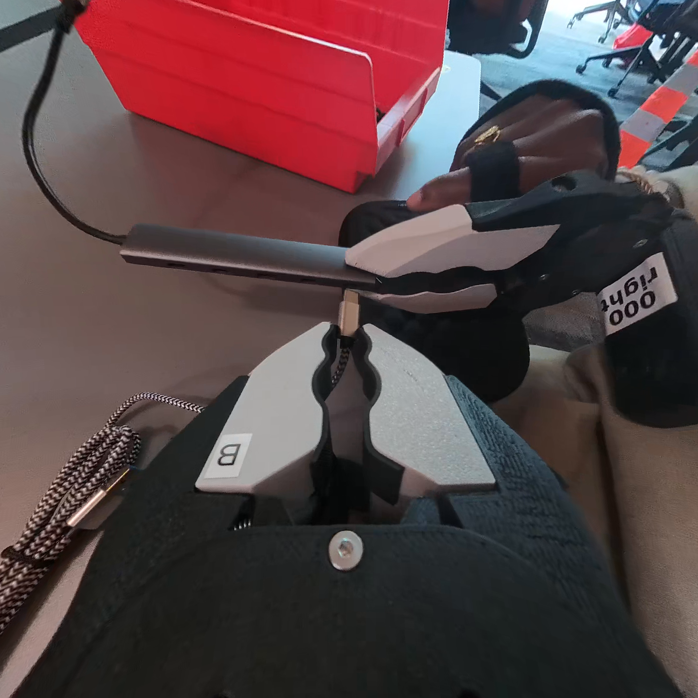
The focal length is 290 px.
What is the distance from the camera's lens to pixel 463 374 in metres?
0.181

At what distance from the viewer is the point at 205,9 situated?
0.197 m

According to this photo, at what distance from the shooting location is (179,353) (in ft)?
0.612

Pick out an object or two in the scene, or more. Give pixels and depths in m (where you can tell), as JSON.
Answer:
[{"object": "grey USB hub", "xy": [241, 251], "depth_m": 0.141}, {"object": "red plastic bin", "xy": [264, 87], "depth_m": 0.225}, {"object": "USB-A plug", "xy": [87, 509], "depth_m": 0.134}, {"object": "brown table", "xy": [113, 321], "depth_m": 0.192}, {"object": "black-and-white braided cable", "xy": [341, 362]}]

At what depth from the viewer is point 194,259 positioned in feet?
0.453

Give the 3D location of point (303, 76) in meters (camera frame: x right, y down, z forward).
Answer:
(-0.032, -0.193, 0.207)

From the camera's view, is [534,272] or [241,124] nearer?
[534,272]

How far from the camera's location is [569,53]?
2659mm

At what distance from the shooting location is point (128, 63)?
0.851ft

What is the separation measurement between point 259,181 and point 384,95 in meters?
0.216

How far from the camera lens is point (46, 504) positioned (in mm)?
134

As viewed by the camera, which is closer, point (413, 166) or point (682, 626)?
point (682, 626)

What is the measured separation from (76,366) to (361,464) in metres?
0.179

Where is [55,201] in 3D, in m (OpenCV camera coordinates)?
(-0.210, -0.106, 0.210)

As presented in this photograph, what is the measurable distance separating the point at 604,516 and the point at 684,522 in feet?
0.100

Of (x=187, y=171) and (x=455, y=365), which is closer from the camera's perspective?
(x=455, y=365)

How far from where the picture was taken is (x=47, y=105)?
30.0 cm

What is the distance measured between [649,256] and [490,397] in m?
0.105
